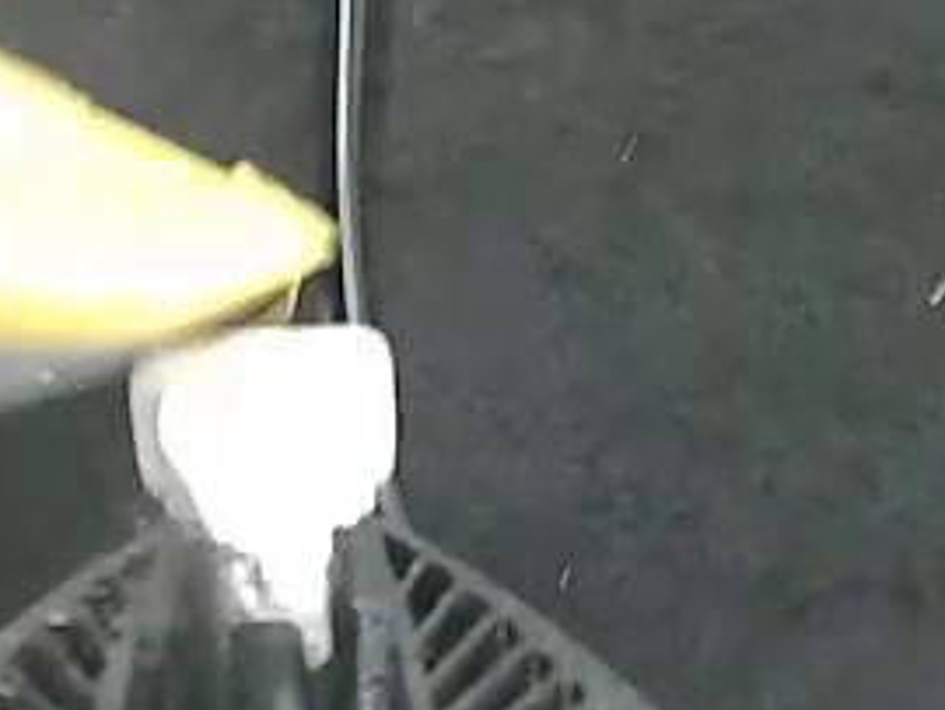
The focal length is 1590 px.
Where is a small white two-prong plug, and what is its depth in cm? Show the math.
Position in the image: (271, 435)
Opposite edges: (264, 330), (264, 617)
Size in the image = 617 − 330 = 287 px
Physical size ≈ 2.4 cm
Depth = focal length × physical size ÷ size in the image = 1590 × 2.4 ÷ 287 = 13.3 cm
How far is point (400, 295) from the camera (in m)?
0.231
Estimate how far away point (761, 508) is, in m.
0.233
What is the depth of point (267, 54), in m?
0.236
